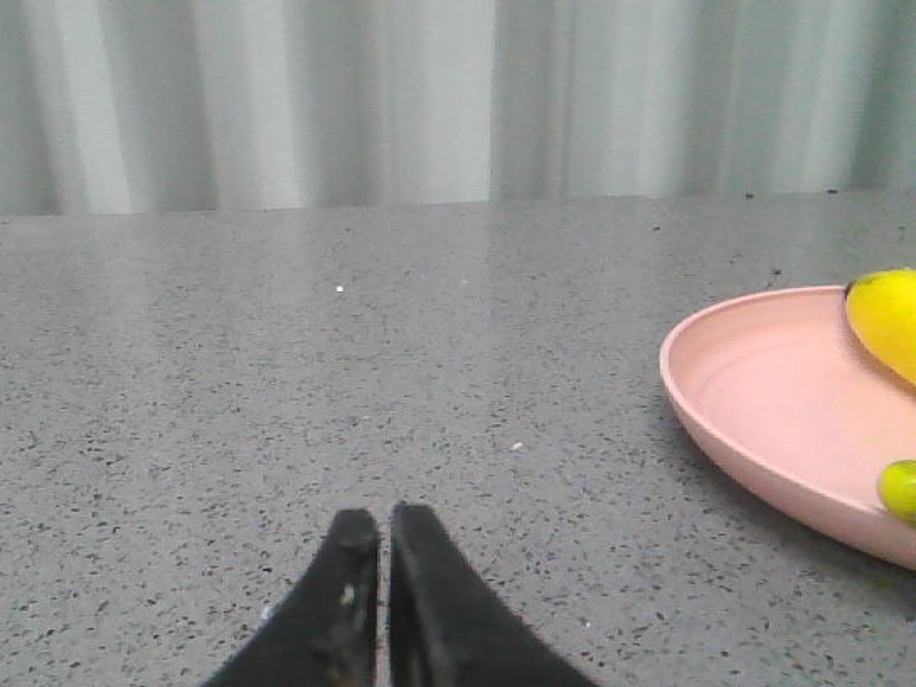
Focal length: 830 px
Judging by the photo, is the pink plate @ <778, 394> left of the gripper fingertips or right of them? right
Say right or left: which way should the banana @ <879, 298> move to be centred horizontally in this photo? left
